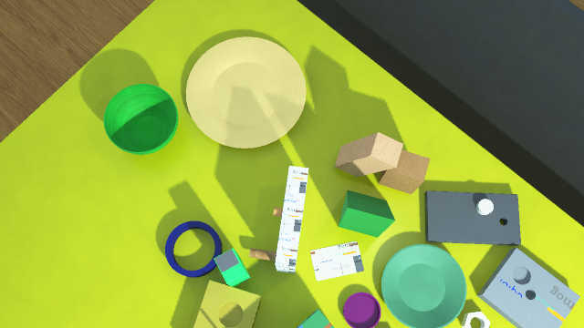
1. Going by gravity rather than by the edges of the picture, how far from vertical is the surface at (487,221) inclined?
90°
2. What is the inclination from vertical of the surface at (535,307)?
90°
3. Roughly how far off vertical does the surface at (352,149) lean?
22°
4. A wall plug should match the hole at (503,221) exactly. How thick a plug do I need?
0.6 inches
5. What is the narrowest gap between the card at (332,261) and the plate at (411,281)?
1.4 inches
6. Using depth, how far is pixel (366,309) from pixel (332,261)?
3.9 inches
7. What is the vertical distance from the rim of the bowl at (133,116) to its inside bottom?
2.4 inches
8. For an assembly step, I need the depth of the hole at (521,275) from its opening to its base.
0.3 inches
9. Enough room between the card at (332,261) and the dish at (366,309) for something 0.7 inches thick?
yes
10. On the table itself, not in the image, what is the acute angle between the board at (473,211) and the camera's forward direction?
88°
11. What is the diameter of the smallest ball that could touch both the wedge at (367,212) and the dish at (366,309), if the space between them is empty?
3.9 inches
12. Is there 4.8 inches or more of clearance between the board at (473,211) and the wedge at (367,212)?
no
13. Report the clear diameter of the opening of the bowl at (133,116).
5.0 inches
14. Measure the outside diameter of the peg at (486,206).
1.0 inches
